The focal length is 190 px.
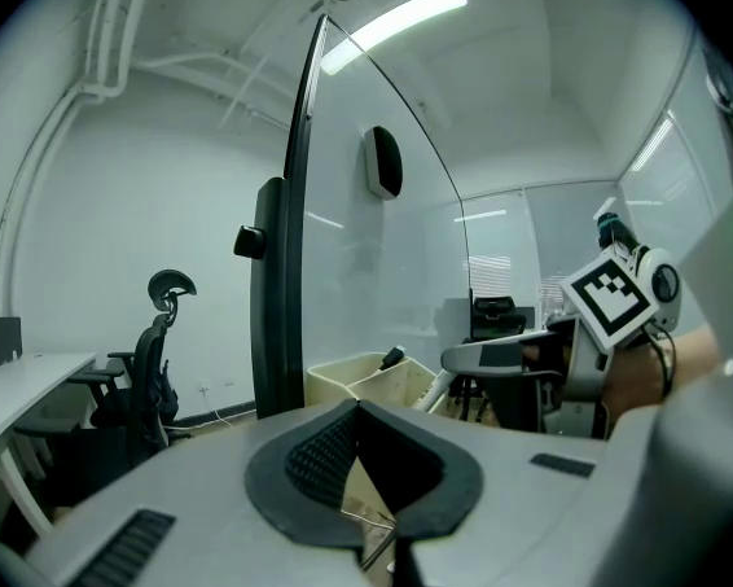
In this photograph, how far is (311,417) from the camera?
74 millimetres

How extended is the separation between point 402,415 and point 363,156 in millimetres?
321

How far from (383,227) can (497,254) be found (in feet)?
7.694

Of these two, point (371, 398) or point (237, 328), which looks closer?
point (371, 398)

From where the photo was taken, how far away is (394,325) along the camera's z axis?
305 millimetres

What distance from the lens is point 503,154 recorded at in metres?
1.983

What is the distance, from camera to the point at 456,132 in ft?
7.563

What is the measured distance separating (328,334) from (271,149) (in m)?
2.745

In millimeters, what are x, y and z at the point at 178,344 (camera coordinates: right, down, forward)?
(-1582, 409, 1205)

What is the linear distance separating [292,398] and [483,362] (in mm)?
167

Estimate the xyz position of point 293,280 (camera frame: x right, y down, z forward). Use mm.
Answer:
(-62, -11, 159)

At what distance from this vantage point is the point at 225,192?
1.554m

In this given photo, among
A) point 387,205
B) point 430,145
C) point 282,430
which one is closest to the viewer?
point 282,430

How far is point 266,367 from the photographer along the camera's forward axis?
0.129 meters

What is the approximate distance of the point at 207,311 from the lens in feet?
4.735

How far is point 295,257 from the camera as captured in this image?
0.164 m
